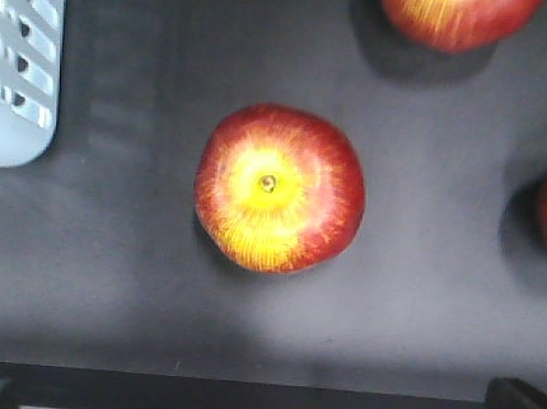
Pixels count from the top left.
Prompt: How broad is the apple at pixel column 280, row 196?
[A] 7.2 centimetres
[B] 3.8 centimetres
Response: [A]

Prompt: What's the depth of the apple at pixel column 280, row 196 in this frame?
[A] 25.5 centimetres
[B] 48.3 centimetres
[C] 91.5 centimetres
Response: [A]

